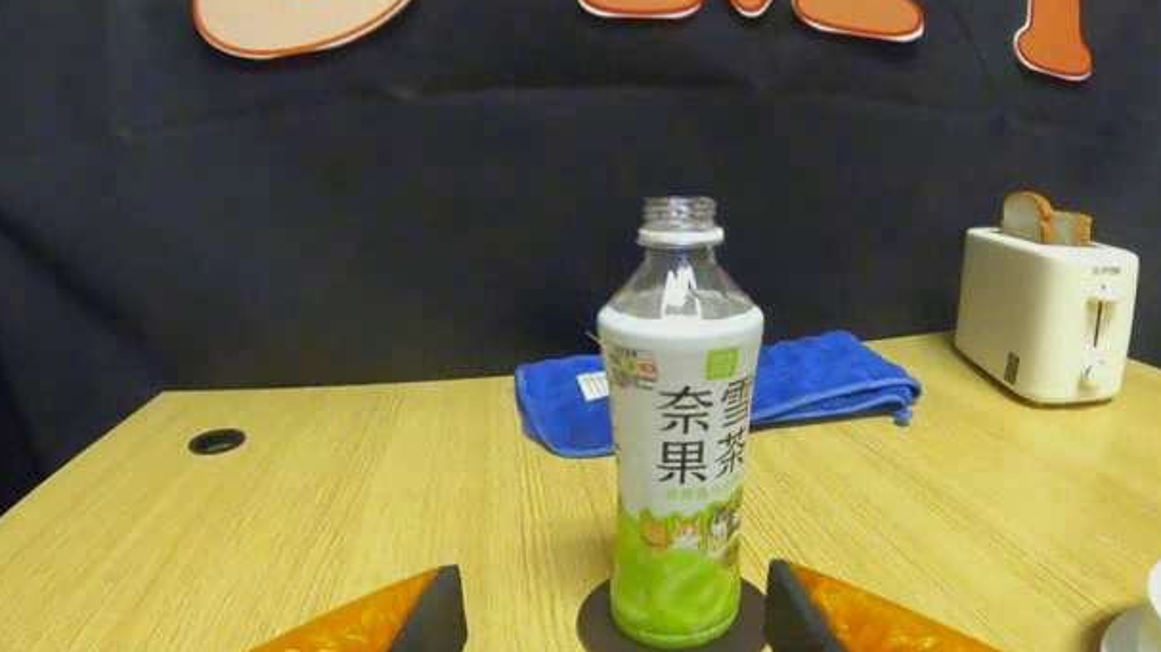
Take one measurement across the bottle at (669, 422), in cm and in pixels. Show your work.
Actual size ≈ 5.0 cm
Opposite edges: (613, 422), (748, 422)
Size in the image = 748 - 613 = 135 px
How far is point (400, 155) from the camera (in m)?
0.522
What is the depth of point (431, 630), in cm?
11.9
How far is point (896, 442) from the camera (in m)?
0.438
